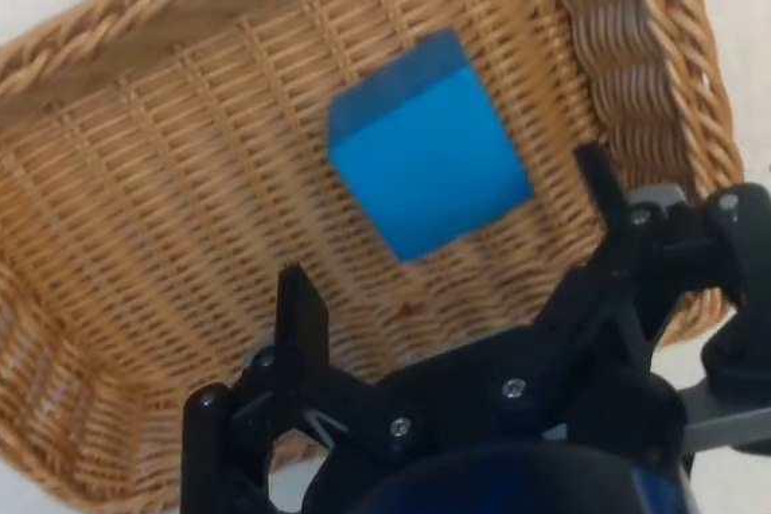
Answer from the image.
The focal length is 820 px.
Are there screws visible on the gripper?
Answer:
Yes, screws are visible on the gripper.
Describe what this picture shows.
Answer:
A black robotic gripper is positioned over a woven wicker basket that has a blue cube inside it.
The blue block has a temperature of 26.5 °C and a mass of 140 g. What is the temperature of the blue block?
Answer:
The temperature of the blue block is 26.5 °C.
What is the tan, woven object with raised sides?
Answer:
It is a wicker basket.
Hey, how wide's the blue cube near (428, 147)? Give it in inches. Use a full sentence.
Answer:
The blue cube near (428, 147) has a width of 2.0 inches.
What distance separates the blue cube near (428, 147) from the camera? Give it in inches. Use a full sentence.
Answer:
The camera is separated from the blue cube near (428, 147) by 9.9 inches.
